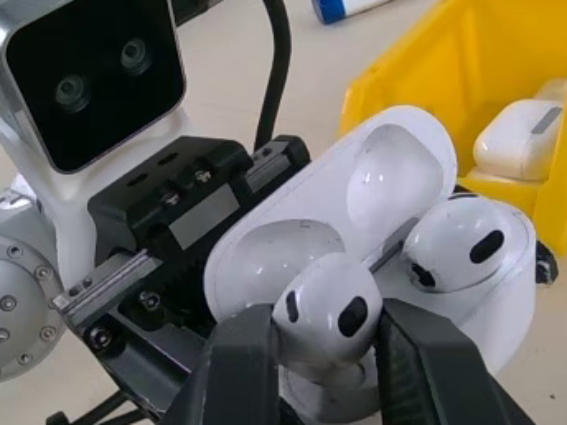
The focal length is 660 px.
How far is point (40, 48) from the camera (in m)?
0.139
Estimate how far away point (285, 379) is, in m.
0.105
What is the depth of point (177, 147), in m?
0.179
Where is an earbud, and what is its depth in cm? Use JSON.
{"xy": [455, 247], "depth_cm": 11.8}
